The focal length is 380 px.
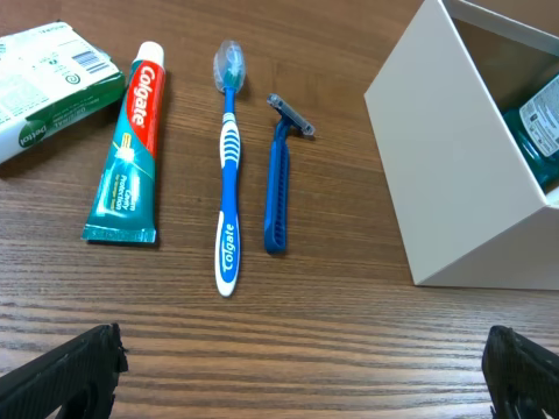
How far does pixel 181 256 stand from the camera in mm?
207

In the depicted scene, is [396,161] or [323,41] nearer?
[396,161]

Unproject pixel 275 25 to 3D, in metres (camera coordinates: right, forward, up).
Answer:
(-0.003, 0.355, 0.173)

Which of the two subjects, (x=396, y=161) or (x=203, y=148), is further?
(x=396, y=161)

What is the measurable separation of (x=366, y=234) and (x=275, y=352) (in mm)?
103

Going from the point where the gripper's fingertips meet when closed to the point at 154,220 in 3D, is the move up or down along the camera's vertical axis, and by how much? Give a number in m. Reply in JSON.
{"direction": "up", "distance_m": 0.028}

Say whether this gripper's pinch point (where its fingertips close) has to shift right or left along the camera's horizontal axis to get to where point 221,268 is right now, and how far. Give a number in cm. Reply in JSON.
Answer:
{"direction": "left", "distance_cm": 3.6}

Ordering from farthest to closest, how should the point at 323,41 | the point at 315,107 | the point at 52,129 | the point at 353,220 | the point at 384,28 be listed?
1. the point at 384,28
2. the point at 323,41
3. the point at 315,107
4. the point at 353,220
5. the point at 52,129

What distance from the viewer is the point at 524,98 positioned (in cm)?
34.6

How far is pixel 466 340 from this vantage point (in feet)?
0.777

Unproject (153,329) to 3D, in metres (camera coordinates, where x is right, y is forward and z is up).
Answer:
(-0.060, 0.184, -0.057)

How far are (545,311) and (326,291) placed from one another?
0.603 ft

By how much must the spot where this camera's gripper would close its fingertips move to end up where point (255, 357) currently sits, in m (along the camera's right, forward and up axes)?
(-0.017, 0.096, -0.041)

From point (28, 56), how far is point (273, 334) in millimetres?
197

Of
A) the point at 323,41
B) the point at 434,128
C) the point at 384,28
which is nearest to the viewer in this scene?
the point at 434,128

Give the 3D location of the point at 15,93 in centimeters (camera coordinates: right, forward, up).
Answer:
(-13.1, 19.6, 5.8)

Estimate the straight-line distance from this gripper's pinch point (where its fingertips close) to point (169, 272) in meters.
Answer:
0.123

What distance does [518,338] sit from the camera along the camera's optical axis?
0.079m

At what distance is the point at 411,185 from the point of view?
256 mm

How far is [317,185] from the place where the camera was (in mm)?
265

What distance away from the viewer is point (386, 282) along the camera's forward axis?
241 millimetres

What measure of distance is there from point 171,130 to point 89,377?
19.0cm

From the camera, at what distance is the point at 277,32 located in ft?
1.149

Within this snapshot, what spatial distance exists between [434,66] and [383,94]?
0.065 metres

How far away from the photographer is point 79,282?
185mm
